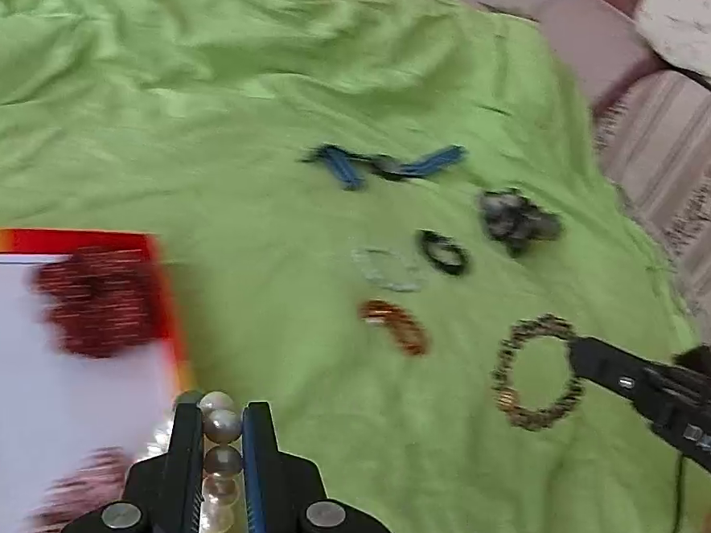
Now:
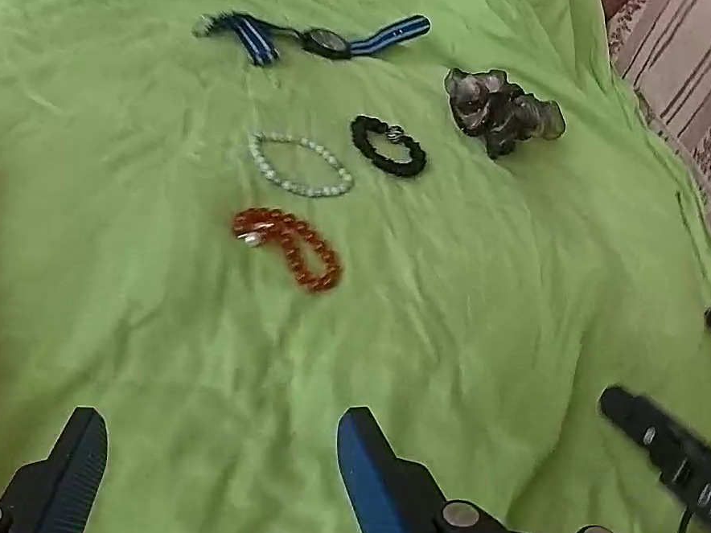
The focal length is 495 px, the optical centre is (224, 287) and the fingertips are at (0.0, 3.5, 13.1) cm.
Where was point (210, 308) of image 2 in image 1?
[357, 367]
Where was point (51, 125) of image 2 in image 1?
[218, 232]
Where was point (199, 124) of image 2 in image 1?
[322, 238]
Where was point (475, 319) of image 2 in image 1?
[510, 372]
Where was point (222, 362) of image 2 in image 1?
[371, 400]
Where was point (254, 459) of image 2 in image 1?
[399, 459]
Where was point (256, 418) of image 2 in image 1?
[395, 434]
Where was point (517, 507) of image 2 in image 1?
[550, 488]
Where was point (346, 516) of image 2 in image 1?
[457, 487]
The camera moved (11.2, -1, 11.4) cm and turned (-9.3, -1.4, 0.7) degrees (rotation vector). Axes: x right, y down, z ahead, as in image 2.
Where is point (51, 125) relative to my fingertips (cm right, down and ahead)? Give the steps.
Match in image 1: (218, 232)
Lens distortion: too large to triangulate
Depth by eye ≈ 27.9 cm
Right of the camera ≈ -10.6 cm
Down from the camera ≈ -10.0 cm
From the fingertips = (right, down, depth) - fingertips = (-10.6, -10.0, 27.9) - (0.0, 3.5, 13.1) = (-10.6, -13.5, 14.8) cm
Would closing now pinch that exact spot? no
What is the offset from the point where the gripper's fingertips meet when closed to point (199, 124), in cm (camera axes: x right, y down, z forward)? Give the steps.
Match in image 1: (322, 238)
Lens distortion: small
With the camera's turn undone = (322, 238) rotated by (9.3, 1.4, -0.7) degrees = (337, 153)
Parallax in x = 337 - 199 = 138 px
Pixels from centre = 337 - 224 = 113 px
Depth = (focal length × move right - pixels from centre × move ahead) / parallax = (495 × 11.2 - 113 × 11.4) / 138 = (5544 - 1288.2) / 138 = 4255.8 / 138 = 30.8 cm
Right of the camera ≈ -1.6 cm
Down from the camera ≈ -10.6 cm
From the fingertips = (right, down, depth) - fingertips = (-1.6, -10.6, 30.8) - (0.0, 3.5, 13.1) = (-1.6, -14.1, 17.7) cm
Would closing now pinch that exact spot? no
